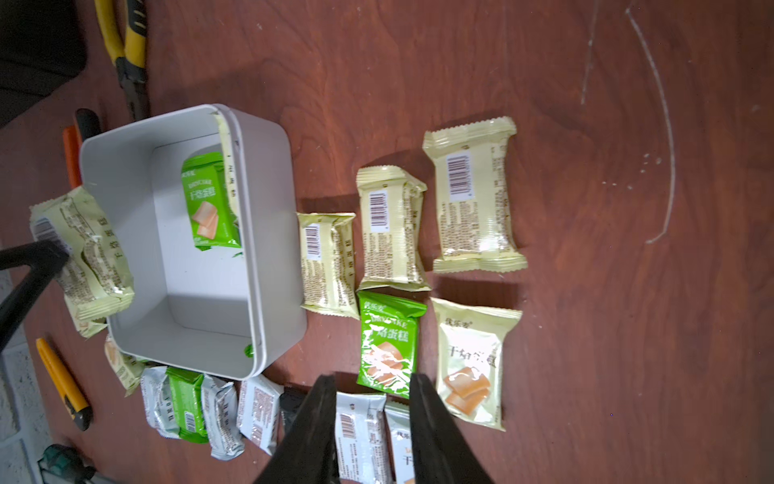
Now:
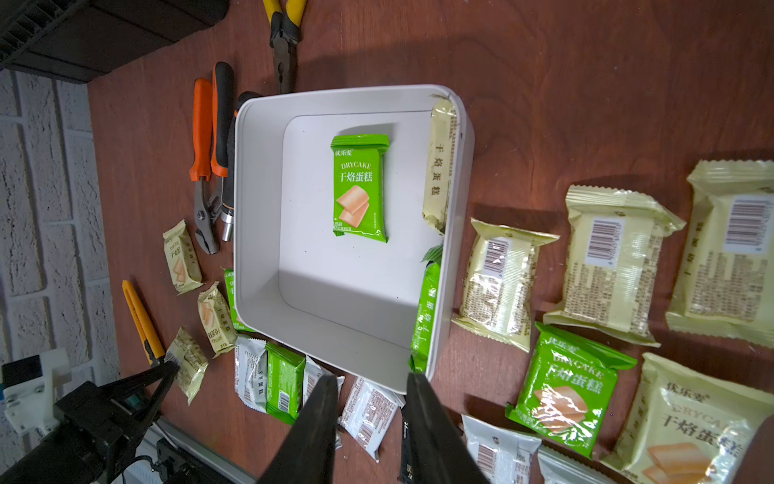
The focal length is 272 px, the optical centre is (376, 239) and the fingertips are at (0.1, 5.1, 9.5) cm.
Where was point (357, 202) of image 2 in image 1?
[209, 216]
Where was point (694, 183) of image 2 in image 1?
[426, 150]
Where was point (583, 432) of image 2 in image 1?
[404, 379]
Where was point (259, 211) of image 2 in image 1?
[134, 241]
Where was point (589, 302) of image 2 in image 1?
[380, 264]
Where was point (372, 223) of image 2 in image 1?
[224, 232]
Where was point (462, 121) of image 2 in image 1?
[234, 130]
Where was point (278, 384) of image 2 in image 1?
[183, 406]
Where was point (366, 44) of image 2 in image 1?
[198, 76]
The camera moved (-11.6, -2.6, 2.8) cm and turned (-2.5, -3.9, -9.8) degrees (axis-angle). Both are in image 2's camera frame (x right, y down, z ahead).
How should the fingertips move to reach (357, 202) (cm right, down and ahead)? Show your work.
Same point in image 1: (209, 216)
Lens distortion: small
With the camera's turn undone = (209, 216) rotated by (2.5, 3.9, 9.8) degrees = (239, 179)
Parallax in x = 239 - 357 = -118 px
Pixels from centre = 239 - 376 = -137 px
Depth = (focal length * move right - pixels from centre * move ahead) / parallax = (272 * (-11.6) - (-137) * 2.8) / (-118) = (-3155.2 - (-383.6)) / (-118) = -2771.6 / (-118) = 23.5 cm
Right of the camera: about -1.7 cm
Down from the camera: about -3.0 cm
Offset = (right, down, depth) - fingertips = (-1.7, -3.0, 23.5) - (0.1, 5.1, 9.5) = (-1.8, -8.1, 14.0) cm
Would closing now pinch that exact spot? no
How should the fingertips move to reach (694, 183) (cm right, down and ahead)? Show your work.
Same point in image 1: (426, 150)
Lens distortion: small
With the camera's turn undone = (426, 150) rotated by (2.5, 3.9, 9.8) degrees = (462, 147)
Parallax in x = 462 - 694 = -232 px
Pixels from centre = 462 - 376 = 86 px
Depth = (focal length * move right - pixels from centre * move ahead) / parallax = (272 * (-11.6) - 86 * 2.8) / (-232) = (-3155.2 - 240.8) / (-232) = -3396 / (-232) = 14.6 cm
Right of the camera: about 17.2 cm
Down from the camera: about -2.8 cm
Offset = (right, down, depth) - fingertips = (17.2, -2.8, 14.6) - (0.1, 5.1, 9.5) = (17.1, -7.9, 5.1) cm
Would closing now pinch that exact spot? no
